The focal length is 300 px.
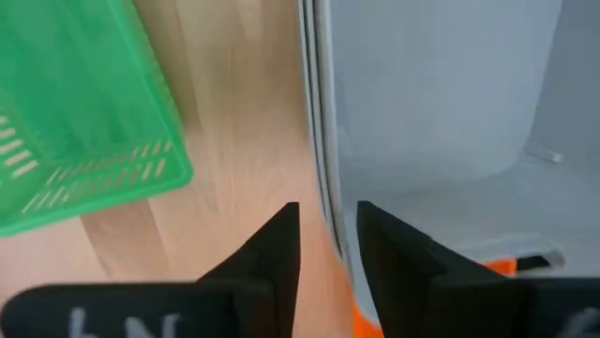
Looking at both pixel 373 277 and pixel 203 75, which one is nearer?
pixel 373 277

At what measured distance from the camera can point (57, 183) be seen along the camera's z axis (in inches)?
6.63

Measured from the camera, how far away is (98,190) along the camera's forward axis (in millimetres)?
153

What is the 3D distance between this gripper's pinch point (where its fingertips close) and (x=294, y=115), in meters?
0.10

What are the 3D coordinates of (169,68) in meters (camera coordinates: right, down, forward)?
(-0.073, -0.057, 0.168)

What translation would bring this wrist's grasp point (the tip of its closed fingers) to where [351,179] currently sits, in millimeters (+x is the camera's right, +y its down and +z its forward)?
(24, -12, 96)

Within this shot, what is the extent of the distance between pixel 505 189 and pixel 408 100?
9.1cm

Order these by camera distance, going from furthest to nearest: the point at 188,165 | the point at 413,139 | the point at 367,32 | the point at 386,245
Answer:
the point at 413,139 → the point at 367,32 → the point at 188,165 → the point at 386,245

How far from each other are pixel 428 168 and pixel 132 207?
202mm

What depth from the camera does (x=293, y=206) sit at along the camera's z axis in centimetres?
10.5

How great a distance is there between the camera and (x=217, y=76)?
6.83 inches

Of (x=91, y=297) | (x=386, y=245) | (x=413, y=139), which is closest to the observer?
(x=91, y=297)

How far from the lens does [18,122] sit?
169mm

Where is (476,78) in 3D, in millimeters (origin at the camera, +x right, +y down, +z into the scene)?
(111, -58, 189)

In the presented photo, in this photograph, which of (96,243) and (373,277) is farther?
(96,243)

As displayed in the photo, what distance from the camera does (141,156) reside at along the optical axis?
0.579 feet

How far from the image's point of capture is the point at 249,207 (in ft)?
0.69

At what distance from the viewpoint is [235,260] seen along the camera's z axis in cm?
6.6

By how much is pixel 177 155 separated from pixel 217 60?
6.2 cm

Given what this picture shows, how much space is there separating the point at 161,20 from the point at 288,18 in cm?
6.7

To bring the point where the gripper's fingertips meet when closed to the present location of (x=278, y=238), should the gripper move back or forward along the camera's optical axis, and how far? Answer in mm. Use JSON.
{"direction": "back", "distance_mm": 32}

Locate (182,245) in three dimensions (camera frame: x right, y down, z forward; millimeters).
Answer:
(-85, 54, 217)

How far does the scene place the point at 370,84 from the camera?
0.18 meters

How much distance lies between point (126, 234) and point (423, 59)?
224mm

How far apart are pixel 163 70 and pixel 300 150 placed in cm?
9.3

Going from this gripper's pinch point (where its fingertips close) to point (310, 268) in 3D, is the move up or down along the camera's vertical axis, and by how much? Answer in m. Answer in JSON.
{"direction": "down", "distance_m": 0.060}

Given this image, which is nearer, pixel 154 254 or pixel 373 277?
pixel 373 277
